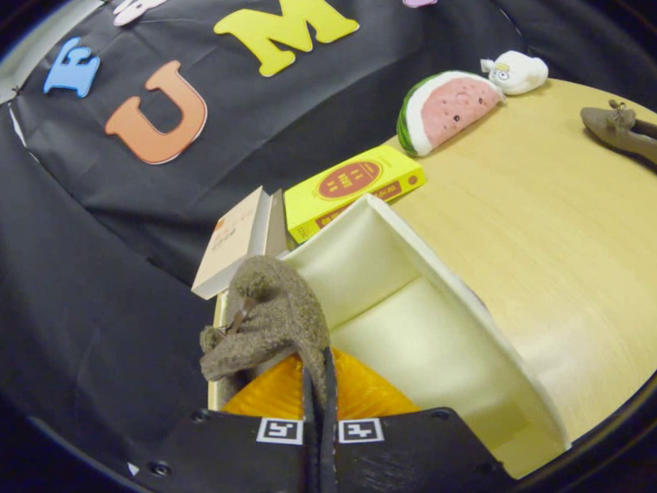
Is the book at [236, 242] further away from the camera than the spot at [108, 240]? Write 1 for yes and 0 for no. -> 0
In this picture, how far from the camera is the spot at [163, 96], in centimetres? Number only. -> 52.9
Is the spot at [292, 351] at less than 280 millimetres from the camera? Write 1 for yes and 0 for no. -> 1
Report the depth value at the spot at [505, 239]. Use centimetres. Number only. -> 27.9
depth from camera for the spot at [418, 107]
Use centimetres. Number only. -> 44.2
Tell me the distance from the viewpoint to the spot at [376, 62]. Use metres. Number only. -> 0.583
